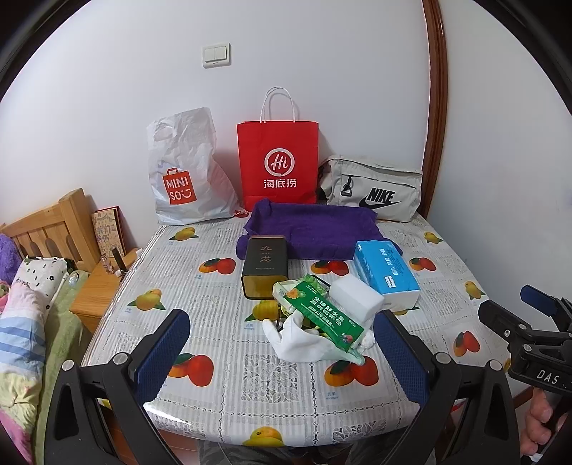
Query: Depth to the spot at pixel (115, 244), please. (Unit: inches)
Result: 29.0 in
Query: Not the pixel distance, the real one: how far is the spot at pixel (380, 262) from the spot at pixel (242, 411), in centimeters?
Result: 34.5 cm
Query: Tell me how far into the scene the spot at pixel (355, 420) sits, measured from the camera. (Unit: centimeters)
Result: 21.4 cm
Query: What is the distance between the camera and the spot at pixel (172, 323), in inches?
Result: 3.5 in
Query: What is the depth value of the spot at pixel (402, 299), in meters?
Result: 0.345 m
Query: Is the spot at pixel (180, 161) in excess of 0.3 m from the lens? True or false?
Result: true
